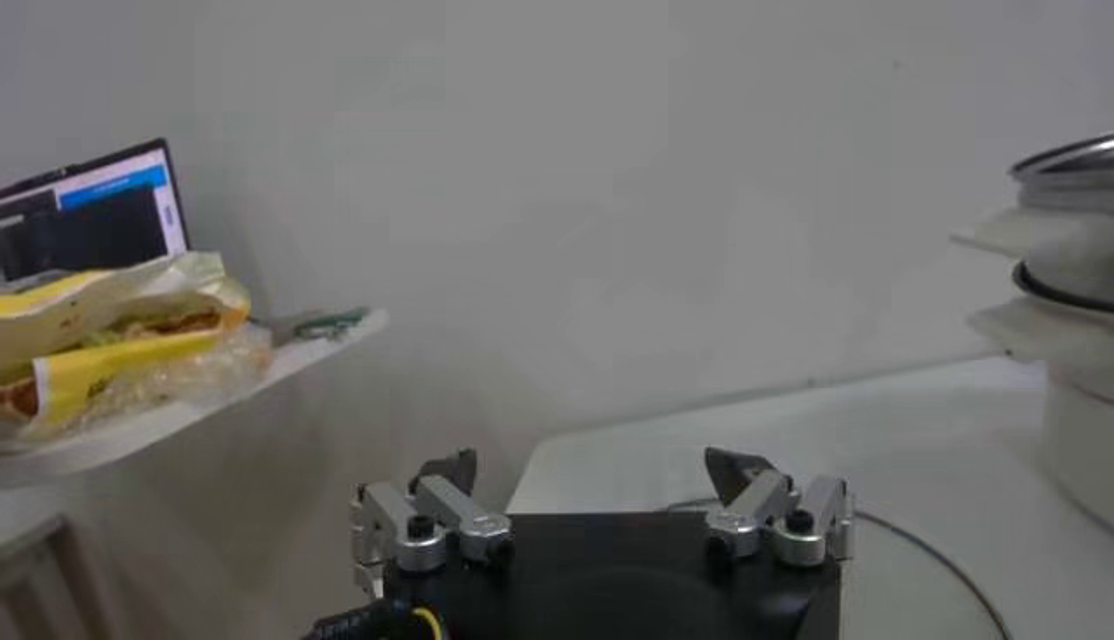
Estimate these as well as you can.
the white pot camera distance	34.1 cm
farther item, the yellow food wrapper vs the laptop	the laptop
